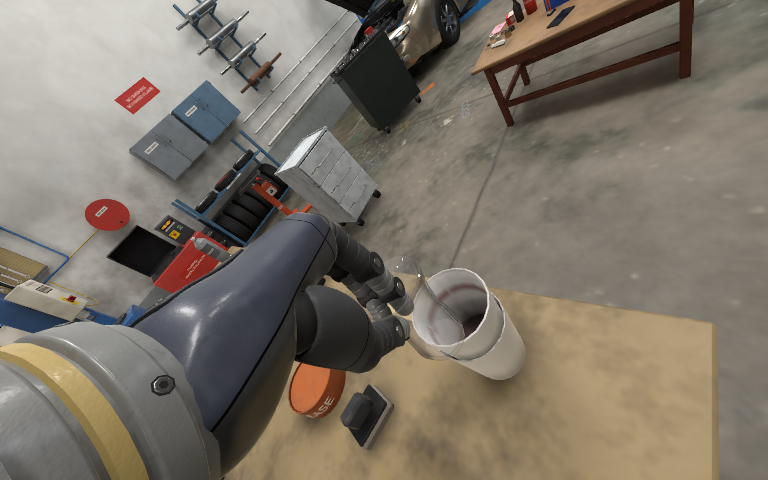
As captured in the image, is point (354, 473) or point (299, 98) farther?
point (299, 98)

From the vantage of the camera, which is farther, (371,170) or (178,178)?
(178,178)

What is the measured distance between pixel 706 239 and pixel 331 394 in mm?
1364

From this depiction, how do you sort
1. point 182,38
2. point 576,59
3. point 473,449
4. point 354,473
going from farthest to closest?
point 182,38, point 576,59, point 354,473, point 473,449

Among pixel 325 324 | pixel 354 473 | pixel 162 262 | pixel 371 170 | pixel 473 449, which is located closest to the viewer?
pixel 325 324

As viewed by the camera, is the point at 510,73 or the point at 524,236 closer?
the point at 524,236

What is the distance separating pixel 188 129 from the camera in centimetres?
388.8

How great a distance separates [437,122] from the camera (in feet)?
9.362

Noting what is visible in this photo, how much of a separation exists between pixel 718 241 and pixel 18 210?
223.17 inches

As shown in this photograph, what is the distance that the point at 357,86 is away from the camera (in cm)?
310.6

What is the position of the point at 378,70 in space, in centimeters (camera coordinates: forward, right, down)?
(311.3, -6.2, -191.5)

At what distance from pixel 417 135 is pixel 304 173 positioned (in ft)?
4.671

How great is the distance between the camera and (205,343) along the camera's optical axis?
2.57 inches

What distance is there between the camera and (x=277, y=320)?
0.080m

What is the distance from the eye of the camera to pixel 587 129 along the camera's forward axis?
159.7cm

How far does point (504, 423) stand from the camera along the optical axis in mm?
321

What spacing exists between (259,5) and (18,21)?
9.840 feet

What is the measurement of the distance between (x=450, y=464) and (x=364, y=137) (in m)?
4.133

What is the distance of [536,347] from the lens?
34.6 cm

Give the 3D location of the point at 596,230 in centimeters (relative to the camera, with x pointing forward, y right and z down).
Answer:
(123.2, 95.0, -4.2)

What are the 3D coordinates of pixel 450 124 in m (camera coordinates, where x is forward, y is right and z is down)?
(2.655, 0.641, -1.113)

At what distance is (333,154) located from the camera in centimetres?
226.0

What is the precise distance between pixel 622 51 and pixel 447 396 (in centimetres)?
250.0
